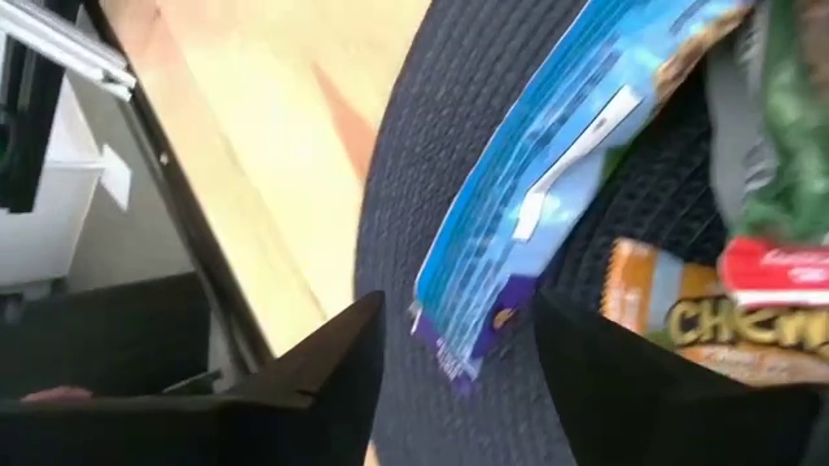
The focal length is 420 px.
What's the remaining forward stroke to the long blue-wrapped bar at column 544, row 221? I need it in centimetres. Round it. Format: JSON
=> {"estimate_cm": 1}
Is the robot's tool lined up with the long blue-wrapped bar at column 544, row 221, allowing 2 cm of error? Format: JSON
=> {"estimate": false}
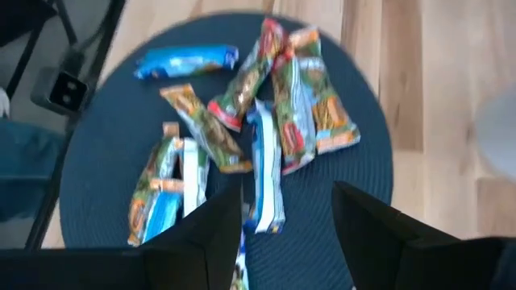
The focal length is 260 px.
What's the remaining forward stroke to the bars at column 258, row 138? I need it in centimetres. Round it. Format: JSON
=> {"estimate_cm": 15}
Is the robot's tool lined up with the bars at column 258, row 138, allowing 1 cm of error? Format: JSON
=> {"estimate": false}
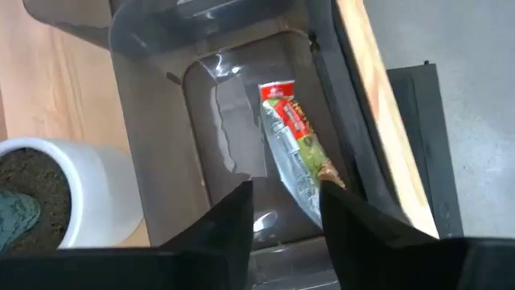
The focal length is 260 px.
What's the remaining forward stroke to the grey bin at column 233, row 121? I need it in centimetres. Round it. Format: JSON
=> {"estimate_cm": 13}
